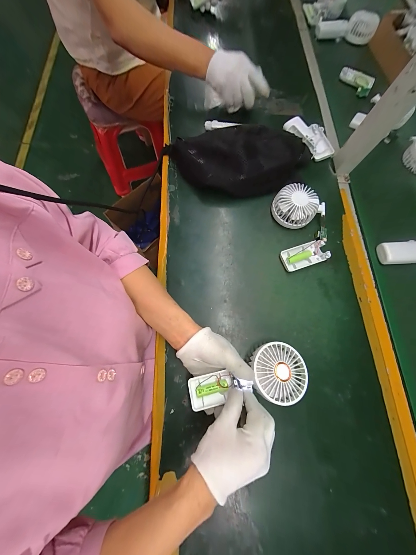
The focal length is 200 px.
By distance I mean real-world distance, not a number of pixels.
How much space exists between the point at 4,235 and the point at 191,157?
35.0cm

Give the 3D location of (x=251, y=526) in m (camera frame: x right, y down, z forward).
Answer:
(0.065, 0.369, 0.293)

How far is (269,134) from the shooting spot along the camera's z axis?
1.299 ft

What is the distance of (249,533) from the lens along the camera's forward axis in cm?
28.9

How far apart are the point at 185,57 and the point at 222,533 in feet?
2.983

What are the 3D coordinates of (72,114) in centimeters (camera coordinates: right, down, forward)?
(-87.0, -104.9, 127.3)

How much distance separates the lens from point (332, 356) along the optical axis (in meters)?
0.357

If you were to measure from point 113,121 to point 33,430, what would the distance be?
1.045 m

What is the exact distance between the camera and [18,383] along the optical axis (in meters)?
0.171

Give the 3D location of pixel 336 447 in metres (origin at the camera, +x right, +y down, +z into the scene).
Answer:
(0.206, 0.274, 0.319)

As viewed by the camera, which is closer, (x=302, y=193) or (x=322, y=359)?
(x=322, y=359)

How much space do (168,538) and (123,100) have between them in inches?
41.90

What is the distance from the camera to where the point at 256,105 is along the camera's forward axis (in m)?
0.503

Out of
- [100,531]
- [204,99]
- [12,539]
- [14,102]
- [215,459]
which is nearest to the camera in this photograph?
[12,539]

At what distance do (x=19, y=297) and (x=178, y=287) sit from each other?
23.5 cm

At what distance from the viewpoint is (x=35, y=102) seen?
1352mm

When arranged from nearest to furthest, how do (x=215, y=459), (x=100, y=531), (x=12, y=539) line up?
1. (x=12, y=539)
2. (x=215, y=459)
3. (x=100, y=531)

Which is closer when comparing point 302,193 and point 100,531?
point 100,531

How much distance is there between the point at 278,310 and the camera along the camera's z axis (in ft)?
1.243

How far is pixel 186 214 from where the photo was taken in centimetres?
42.8

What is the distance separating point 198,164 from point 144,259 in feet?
0.748

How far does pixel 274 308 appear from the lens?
1.247ft

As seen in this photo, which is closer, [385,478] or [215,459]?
[215,459]
